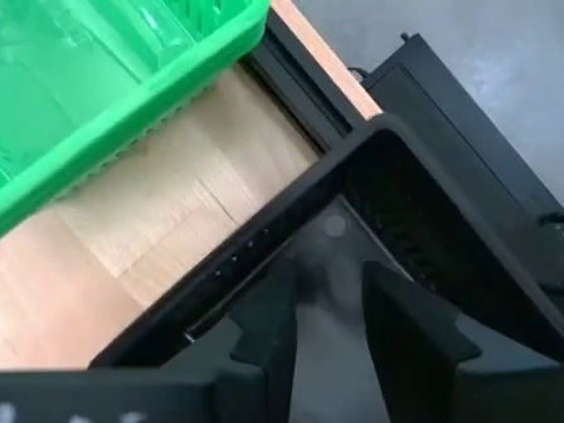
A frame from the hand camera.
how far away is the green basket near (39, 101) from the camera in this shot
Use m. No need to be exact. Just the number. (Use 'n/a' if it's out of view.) 0.17
